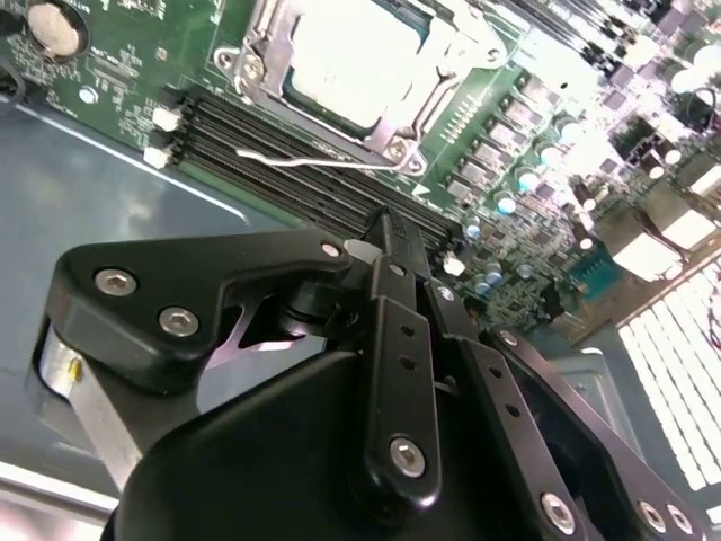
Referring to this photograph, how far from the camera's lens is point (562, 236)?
225 millimetres

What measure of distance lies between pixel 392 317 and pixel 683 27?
0.164 m

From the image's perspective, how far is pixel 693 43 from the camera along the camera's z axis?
16.6 cm

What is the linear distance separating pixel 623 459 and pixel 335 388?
0.206 feet

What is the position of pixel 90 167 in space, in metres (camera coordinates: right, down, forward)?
(-0.122, -0.045, 0.201)

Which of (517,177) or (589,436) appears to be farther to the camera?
(517,177)

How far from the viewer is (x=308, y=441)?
0.225 ft

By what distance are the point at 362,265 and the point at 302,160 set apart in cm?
8.9

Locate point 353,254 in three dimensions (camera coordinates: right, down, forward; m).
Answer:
(-0.002, -0.004, 0.130)

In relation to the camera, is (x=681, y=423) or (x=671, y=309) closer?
(x=681, y=423)

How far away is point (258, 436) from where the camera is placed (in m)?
0.066

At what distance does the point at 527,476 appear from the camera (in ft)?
0.231

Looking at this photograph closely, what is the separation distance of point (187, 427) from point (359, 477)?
0.026 m

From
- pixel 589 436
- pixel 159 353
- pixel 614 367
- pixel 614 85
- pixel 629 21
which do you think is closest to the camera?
pixel 159 353

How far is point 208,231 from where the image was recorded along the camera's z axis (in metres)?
0.212

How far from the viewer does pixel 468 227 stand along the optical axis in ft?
0.718

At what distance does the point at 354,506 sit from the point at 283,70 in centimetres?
16.8

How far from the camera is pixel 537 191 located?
0.210m

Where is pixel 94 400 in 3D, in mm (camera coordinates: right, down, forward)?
(-42, 21, 71)

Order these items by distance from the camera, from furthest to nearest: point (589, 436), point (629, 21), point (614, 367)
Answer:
point (614, 367), point (629, 21), point (589, 436)

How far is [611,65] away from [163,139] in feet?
0.597

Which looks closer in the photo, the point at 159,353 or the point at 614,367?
the point at 159,353

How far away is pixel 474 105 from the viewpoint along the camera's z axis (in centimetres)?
18.9
